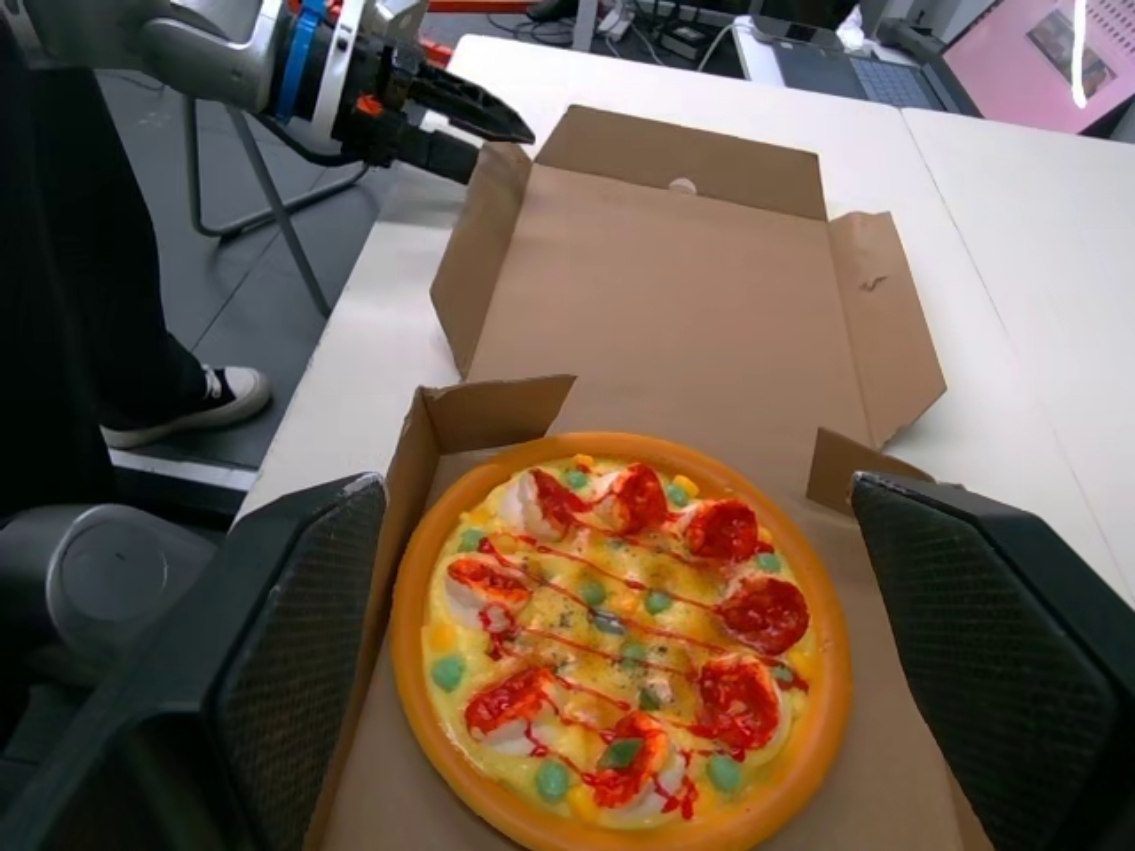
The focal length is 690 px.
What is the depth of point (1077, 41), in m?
0.841
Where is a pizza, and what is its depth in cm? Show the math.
Location: (621, 651)
Opposite edges: (416, 601), (817, 685)
Apparent span = sqrt((817 - 416)**2 + (685 - 601)**2) = 410 px
True span ~ 14.8 cm
Distance from the camera = focal length * true span / apparent span = 690 * 14.8 / 410 = 24.9 cm
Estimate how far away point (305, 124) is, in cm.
38.4
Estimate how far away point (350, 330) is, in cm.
36.1
